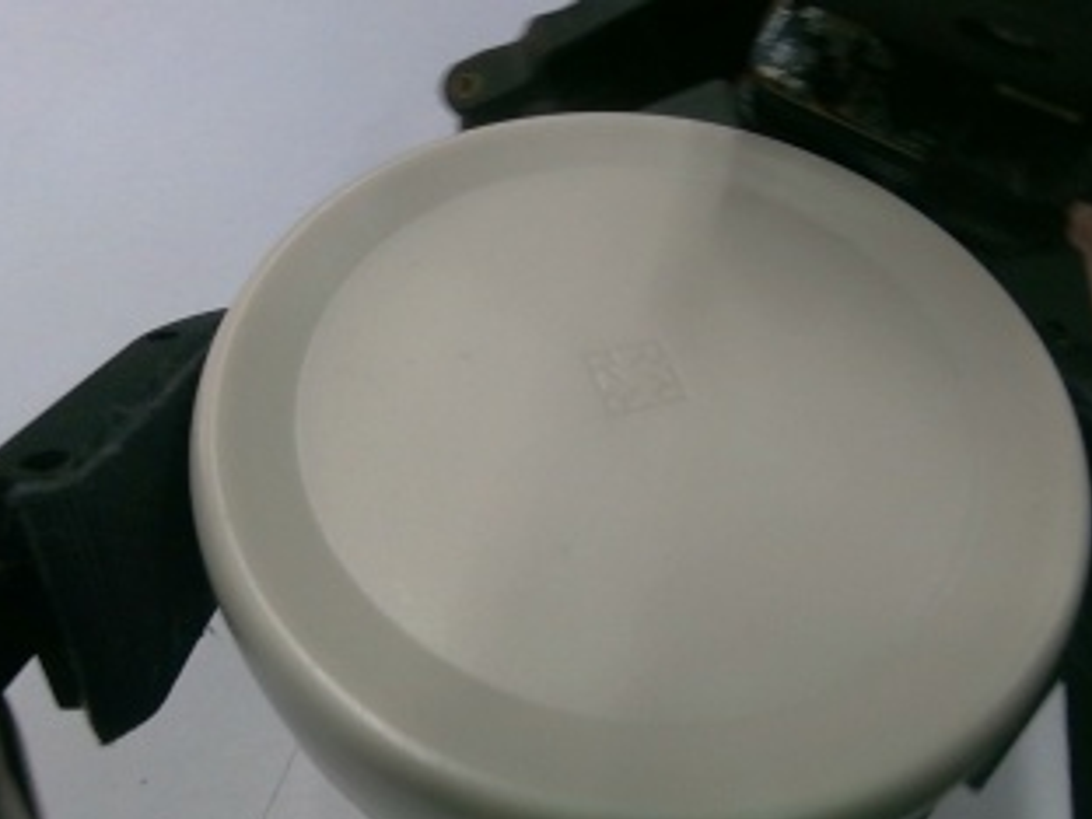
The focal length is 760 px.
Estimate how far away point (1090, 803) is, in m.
0.075
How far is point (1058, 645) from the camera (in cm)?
6.2
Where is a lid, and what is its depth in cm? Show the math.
Pixel: (642, 474)
Opposite edges: (194, 476), (1086, 476)
Apparent size = 1086 - 194 = 892 px
Physical size ≈ 8.1 cm
Depth = focal length * physical size / apparent size = 760 * 8.1 / 892 = 6.9 cm
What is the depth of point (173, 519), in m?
0.078
